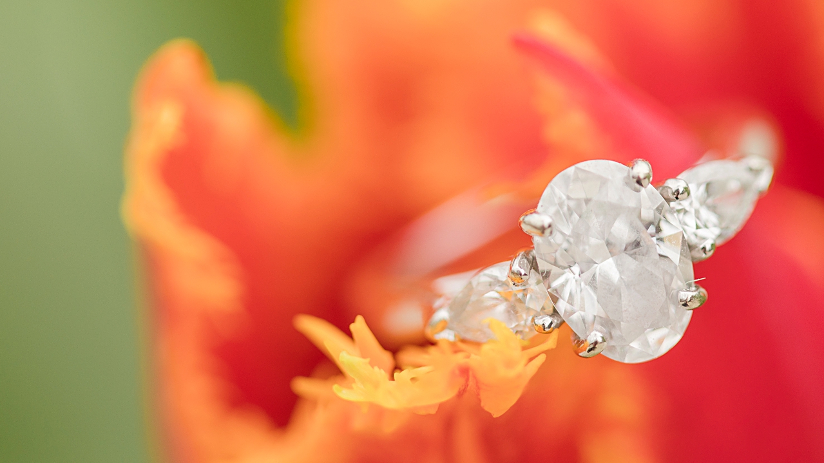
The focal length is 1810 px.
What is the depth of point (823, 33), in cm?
7.7
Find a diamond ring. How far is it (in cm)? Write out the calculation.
Position in the image: (607, 257)
Endpoints: (430, 337), (773, 173)
Size in pixels = √((773 − 430)² + (337 − 173)²) = 380 px
True size ≈ 1.5 cm
Distance from the camera = focal length × true size ÷ size in pixels = 1810 × 1.5 ÷ 380 = 7.1 cm
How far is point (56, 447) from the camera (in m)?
0.093
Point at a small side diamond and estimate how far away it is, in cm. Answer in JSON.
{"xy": [497, 304], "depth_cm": 7.2}
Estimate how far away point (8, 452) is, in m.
0.092
